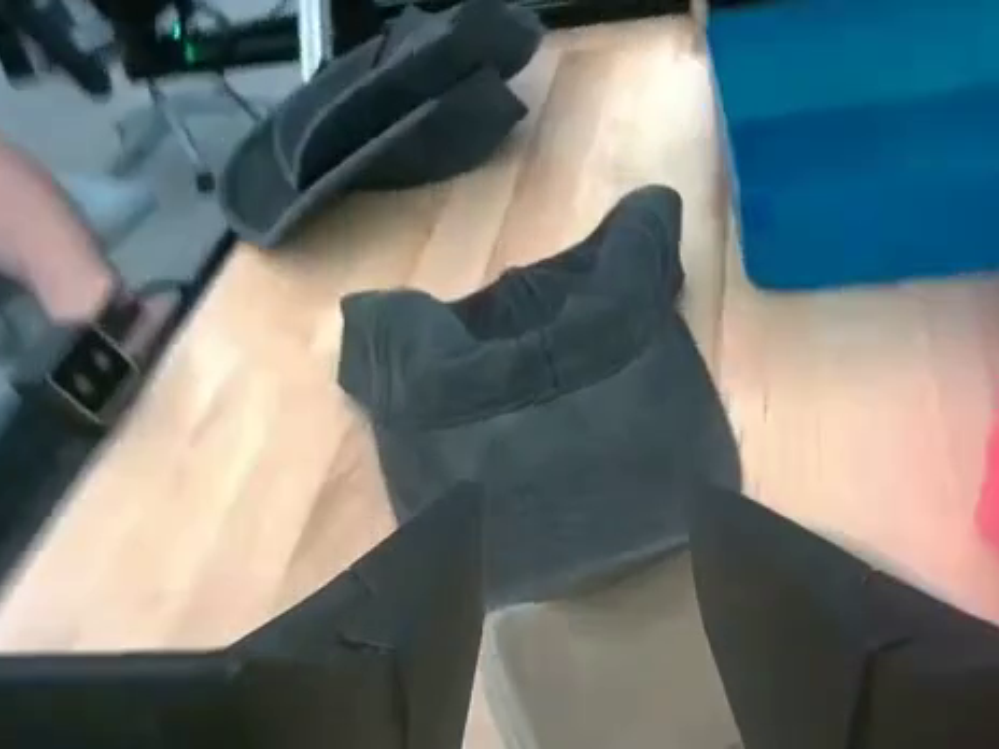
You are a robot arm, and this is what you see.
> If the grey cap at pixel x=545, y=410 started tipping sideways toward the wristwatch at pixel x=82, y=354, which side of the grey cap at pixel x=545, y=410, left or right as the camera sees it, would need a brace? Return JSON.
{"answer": "left"}
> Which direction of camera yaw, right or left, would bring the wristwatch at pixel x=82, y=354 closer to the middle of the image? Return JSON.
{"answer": "left"}
